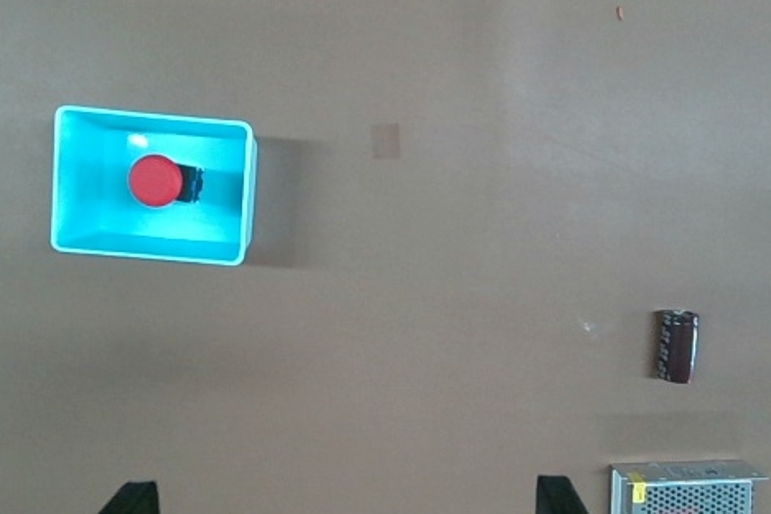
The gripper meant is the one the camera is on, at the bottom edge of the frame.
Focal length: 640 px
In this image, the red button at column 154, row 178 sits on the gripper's left.
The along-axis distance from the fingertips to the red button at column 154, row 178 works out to 31 cm.
